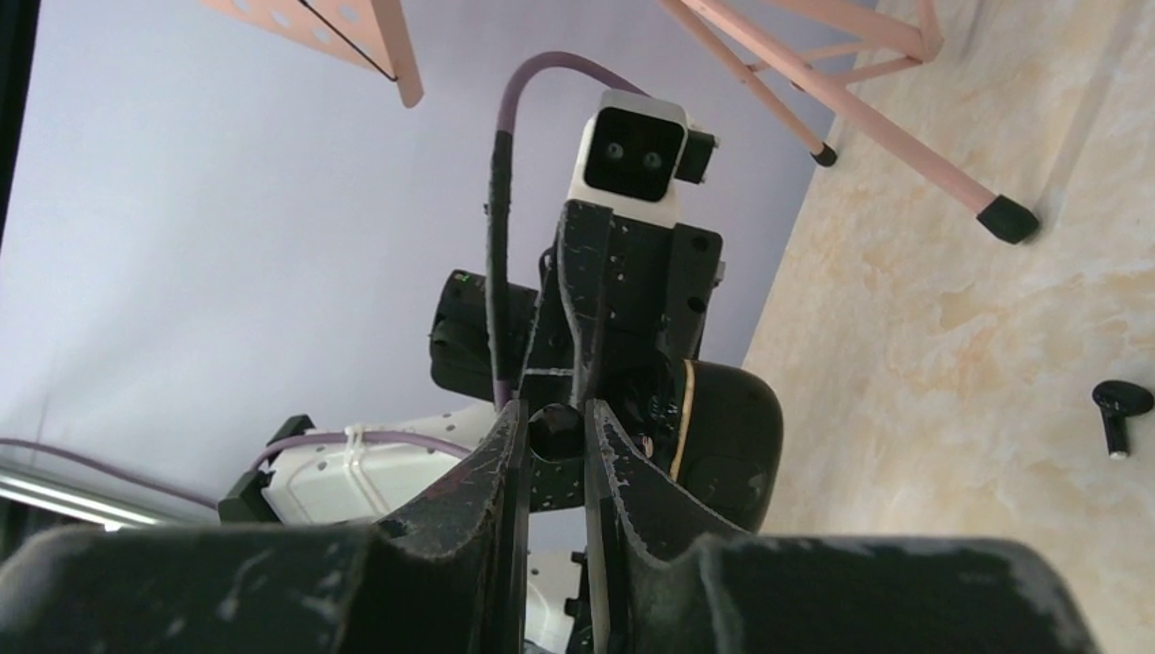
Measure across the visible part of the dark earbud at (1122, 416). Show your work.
Physical span ≈ 3.2 cm
Edges: (1122, 380), (1122, 458)
Apparent span = 458 − 380 = 78 px
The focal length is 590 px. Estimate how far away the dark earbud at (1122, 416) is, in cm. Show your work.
Depth = focal length × physical span ÷ apparent span = 590 × 3.2 ÷ 78 = 24.2 cm
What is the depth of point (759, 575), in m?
0.032
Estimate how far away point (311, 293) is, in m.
0.749
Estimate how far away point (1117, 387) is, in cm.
24.2
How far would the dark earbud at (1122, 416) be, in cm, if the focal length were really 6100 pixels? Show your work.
Depth = focal length × physical span ÷ apparent span = 6100 × 3.2 ÷ 78 = 250.3 cm
